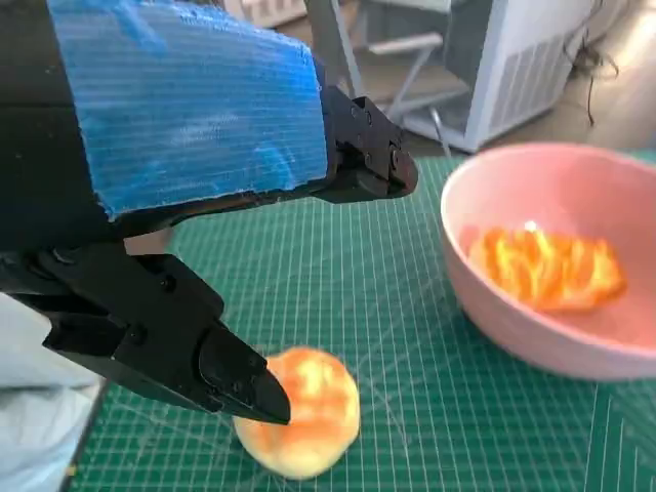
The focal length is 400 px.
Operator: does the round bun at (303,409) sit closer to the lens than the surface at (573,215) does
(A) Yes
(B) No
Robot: (A)
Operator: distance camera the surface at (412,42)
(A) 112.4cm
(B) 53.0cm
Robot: (A)
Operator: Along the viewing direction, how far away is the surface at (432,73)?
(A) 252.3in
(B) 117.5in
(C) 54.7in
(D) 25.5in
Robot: (C)
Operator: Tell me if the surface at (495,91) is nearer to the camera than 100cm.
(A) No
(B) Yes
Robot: (A)
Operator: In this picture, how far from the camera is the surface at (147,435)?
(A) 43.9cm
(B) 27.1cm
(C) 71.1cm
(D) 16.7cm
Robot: (B)
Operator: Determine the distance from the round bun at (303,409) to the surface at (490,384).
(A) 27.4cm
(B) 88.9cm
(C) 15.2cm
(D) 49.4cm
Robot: (C)
